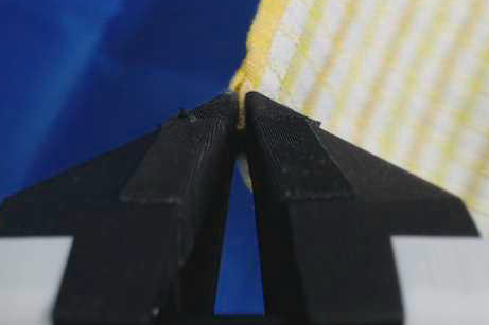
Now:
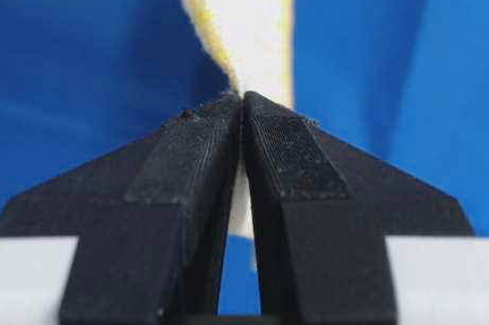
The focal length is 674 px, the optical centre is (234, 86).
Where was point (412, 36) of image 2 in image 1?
out of view
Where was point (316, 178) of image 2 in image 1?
on the gripper
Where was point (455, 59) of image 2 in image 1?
out of view
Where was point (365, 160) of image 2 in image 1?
on the gripper
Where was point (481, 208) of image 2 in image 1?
out of view
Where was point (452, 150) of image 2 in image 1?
out of view
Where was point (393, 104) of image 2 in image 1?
out of view
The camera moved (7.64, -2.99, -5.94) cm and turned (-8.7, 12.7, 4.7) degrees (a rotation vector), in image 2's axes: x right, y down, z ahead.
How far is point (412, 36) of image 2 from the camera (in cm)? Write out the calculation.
Same point in image 1: out of view, so can't triangulate
Depth ≈ 32.9 cm
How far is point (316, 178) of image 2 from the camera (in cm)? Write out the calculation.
Same point in image 1: it moves with the camera, so can't triangulate
Depth ≈ 9.0 cm
